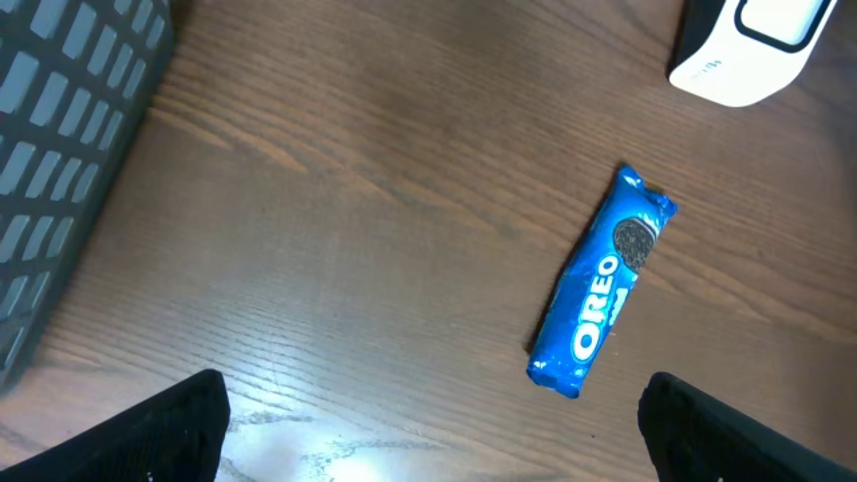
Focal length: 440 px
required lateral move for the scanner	right
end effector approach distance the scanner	0.306 m
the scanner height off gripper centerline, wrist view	0.061 m up
